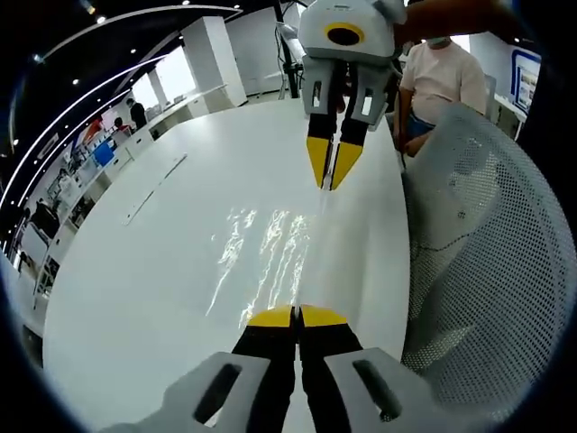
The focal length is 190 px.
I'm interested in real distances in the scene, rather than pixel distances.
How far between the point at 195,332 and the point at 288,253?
15.8cm

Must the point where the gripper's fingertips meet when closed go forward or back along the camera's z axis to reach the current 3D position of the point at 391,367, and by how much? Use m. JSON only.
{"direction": "back", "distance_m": 0.079}

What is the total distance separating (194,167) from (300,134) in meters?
0.301

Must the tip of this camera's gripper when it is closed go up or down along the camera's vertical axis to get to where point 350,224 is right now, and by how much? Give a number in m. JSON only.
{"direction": "up", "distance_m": 0.043}

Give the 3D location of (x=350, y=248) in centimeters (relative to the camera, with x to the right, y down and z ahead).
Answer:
(6.8, 3.6, 22.5)

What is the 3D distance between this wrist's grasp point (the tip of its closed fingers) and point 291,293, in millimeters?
83

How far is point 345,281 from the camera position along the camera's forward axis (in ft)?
0.649

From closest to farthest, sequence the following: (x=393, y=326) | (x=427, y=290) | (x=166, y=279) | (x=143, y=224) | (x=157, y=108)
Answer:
(x=393, y=326), (x=427, y=290), (x=166, y=279), (x=143, y=224), (x=157, y=108)

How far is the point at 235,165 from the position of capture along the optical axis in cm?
41.3

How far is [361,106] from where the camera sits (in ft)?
0.490

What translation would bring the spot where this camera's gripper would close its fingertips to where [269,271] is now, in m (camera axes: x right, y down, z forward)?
(-0.028, 0.014, 0.099)

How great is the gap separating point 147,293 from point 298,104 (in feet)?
2.552

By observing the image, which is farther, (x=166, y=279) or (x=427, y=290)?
(x=166, y=279)

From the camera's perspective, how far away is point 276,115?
2.031ft

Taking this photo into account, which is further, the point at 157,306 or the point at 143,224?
the point at 143,224

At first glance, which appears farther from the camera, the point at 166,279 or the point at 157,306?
the point at 166,279

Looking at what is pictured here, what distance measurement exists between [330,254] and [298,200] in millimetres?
107

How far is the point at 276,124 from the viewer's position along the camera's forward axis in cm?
54.1

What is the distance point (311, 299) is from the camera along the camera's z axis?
0.629ft

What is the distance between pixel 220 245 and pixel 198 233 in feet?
0.194

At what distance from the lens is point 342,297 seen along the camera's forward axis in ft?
0.614

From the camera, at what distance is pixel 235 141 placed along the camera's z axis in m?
0.518

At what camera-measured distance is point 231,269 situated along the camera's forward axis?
0.234 metres

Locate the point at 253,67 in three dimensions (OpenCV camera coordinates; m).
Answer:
(-1.084, -4.040, 3.844)

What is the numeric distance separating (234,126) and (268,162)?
0.362 m

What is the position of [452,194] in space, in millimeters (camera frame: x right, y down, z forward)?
(199, -31, 179)

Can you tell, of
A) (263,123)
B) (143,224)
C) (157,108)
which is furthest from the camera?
(157,108)
